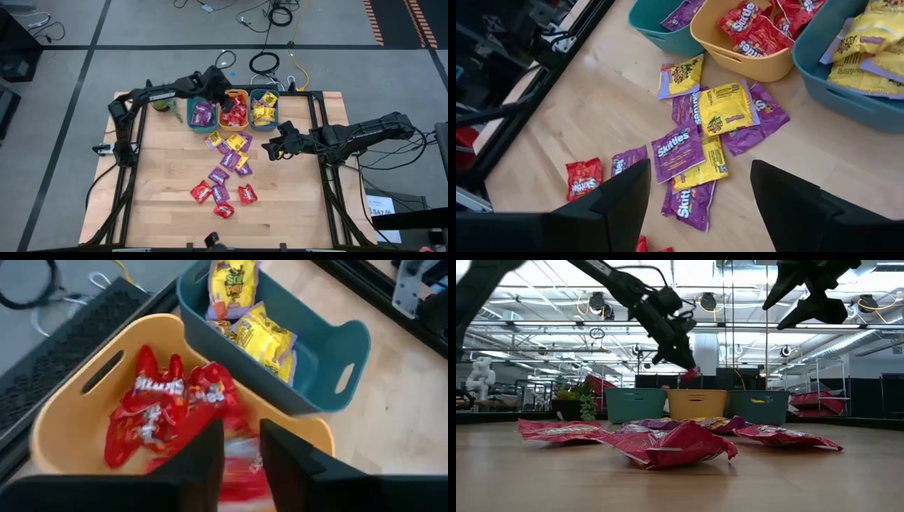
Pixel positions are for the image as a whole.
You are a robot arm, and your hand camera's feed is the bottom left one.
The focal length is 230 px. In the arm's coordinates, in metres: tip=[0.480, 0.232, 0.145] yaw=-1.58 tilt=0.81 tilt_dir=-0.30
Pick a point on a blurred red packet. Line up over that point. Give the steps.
Blurred red packet: pixel (239, 459)
Spot straight below the gripper: (198, 460)
Gap right in the picture ~ 0.035 m
Gap up in the picture ~ -0.002 m
Picture right, in the arm's axes = (cos(yaw), sin(yaw)) = (cos(-1.58), sin(-1.58)) = (-0.009, -1.000)
Picture up, in the arm's axes = (-sin(yaw), cos(yaw)) = (1.000, -0.009)
Move = gap right * picture right + gap up * picture up = 0.035 * (-0.009, -1.000) + (-0.002) * (1.000, -0.009) = (-0.002, -0.035) m
Goal = tip + move = (0.480, 0.232) + (-0.002, -0.035) = (0.478, 0.197) m
Length of the move = sqrt((-0.002)**2 + (-0.035)**2) = 0.035 m
Lined up before the move (within 0.02 m)? 0.035 >= 0.02, so no
